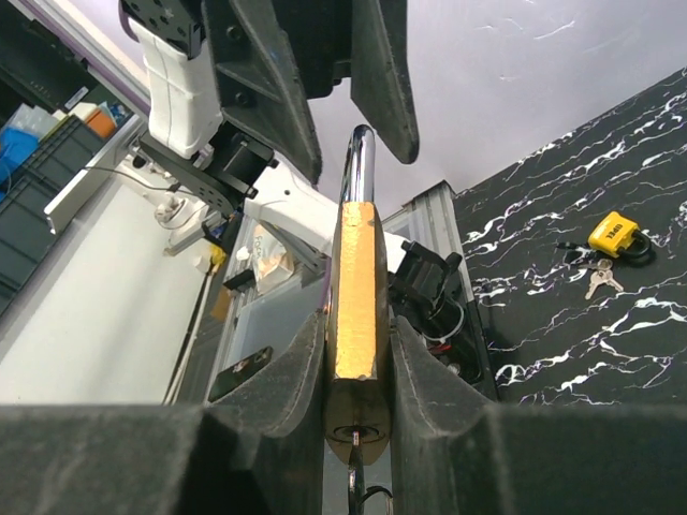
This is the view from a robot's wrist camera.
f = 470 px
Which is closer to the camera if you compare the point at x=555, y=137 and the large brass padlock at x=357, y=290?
large brass padlock at x=357, y=290
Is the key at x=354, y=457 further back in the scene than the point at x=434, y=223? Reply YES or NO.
NO
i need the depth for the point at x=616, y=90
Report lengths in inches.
27.7
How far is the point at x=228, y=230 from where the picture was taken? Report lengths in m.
1.446
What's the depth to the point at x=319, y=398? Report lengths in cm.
10.9
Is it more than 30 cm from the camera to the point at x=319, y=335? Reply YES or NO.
NO
